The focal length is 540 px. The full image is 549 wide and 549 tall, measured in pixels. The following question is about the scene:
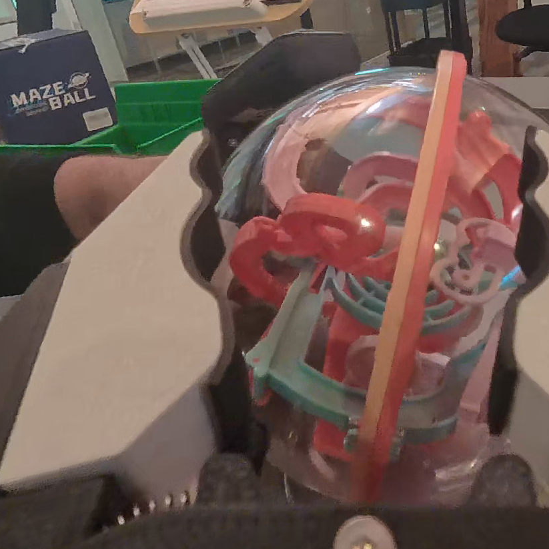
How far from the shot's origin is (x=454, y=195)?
14.3 centimetres

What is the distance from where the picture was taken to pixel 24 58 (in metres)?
0.84

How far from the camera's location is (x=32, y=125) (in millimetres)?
879

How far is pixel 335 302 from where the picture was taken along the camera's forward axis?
14.9cm

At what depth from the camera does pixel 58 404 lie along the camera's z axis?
0.248 feet

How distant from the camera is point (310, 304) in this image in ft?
0.51

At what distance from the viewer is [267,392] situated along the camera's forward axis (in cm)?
16.2

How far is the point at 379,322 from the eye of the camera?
0.460 feet

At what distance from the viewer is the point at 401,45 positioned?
2.95m
